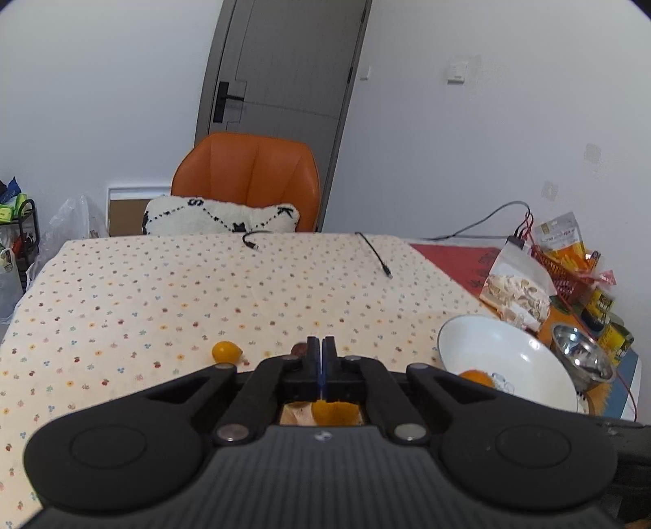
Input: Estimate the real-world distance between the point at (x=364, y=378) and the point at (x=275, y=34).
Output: 181.1 centimetres
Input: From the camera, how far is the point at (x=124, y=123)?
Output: 118.9 centimetres
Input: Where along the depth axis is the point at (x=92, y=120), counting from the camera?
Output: 108.5 centimetres
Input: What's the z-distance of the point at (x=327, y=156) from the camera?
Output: 181.4 centimetres
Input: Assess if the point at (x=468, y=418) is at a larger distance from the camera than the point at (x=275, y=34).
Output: nope
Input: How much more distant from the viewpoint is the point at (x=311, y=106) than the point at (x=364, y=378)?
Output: 150.5 centimetres
